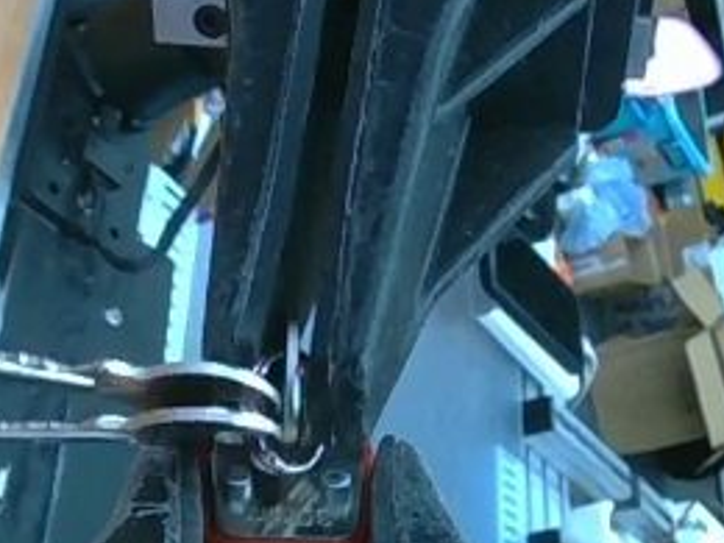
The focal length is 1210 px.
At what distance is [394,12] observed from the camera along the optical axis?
5.08 inches

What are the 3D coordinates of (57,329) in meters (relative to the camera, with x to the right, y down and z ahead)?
(-0.134, 0.026, 0.522)

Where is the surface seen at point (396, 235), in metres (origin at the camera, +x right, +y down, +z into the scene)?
(0.003, -0.004, 0.127)

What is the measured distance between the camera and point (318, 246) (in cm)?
12.7

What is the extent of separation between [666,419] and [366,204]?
11.021 feet

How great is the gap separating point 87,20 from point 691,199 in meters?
3.89

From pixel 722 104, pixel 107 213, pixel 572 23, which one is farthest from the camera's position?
pixel 722 104

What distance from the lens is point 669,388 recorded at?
336.9 cm

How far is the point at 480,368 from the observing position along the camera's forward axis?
2.915 ft

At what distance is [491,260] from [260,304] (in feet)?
2.50

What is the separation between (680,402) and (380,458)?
334.2 cm

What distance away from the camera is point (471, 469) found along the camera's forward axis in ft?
2.73

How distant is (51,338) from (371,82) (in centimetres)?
41.7

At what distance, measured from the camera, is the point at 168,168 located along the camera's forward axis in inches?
24.87

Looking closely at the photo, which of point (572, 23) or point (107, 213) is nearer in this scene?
point (572, 23)

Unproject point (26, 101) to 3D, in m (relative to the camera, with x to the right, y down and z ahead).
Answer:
(-0.156, -0.078, 0.553)

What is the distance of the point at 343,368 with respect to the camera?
12.4 centimetres

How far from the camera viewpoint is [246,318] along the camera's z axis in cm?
12.3

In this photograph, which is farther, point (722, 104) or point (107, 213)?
point (722, 104)

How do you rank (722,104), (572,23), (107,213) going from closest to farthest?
(572,23) → (107,213) → (722,104)

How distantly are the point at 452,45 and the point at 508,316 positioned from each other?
0.77m

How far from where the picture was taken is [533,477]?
91.6 centimetres
